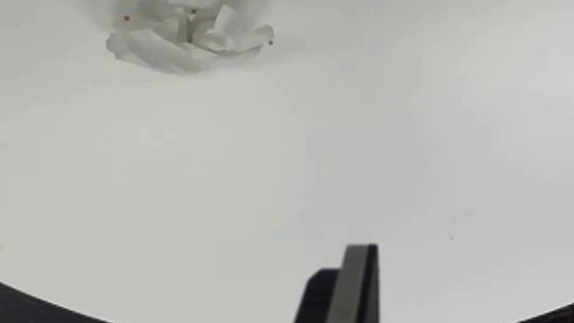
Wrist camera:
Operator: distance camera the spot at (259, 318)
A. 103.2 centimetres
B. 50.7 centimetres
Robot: A
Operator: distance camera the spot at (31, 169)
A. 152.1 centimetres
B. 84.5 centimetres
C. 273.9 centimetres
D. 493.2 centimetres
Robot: B
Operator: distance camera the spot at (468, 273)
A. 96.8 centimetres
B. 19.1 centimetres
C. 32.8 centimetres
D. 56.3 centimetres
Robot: A
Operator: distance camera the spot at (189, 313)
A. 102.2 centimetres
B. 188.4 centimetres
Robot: A
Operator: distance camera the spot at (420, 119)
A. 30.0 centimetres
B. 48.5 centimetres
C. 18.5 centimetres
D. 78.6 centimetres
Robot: D
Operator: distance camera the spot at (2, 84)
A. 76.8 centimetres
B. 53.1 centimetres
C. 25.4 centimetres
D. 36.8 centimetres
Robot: A
